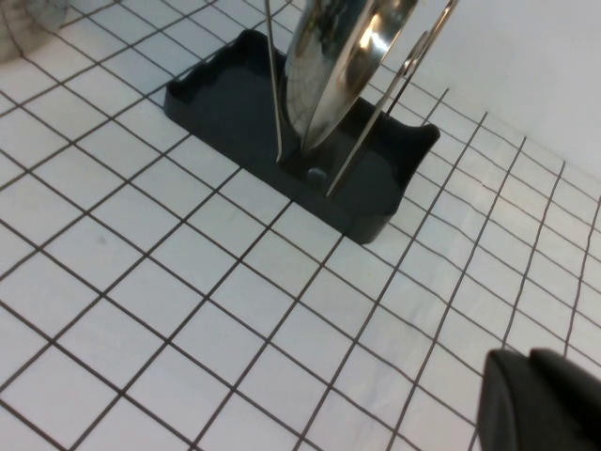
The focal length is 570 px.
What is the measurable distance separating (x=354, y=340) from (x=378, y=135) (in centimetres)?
21.8

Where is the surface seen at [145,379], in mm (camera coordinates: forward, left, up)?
(326, 88, -80)

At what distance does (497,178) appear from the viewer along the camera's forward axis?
553 mm

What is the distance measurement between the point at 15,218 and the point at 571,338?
417 mm

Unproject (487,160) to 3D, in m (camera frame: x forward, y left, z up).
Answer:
(0.565, -0.186, 0.077)

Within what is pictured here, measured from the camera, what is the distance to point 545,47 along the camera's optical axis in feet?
1.800

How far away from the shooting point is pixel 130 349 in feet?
1.094

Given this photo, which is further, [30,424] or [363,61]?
[363,61]

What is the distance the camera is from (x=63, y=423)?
0.299 m

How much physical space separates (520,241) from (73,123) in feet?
1.254

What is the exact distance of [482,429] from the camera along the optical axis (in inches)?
4.61

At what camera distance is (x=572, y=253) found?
0.524 meters

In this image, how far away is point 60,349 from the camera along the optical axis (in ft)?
1.049

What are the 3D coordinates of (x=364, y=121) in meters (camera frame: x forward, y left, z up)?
(0.526, -0.061, 0.107)

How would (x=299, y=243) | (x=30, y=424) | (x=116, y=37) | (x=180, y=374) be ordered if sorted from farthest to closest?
(x=116, y=37)
(x=299, y=243)
(x=180, y=374)
(x=30, y=424)

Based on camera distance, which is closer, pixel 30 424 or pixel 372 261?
pixel 30 424

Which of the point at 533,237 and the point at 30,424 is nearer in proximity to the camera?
the point at 30,424

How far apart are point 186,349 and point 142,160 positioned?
0.497 feet

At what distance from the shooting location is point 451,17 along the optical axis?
57.1 cm

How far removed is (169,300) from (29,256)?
86 mm

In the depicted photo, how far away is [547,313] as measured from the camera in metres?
0.467

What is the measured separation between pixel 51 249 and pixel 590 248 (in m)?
0.463

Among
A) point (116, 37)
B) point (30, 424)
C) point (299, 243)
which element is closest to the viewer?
point (30, 424)
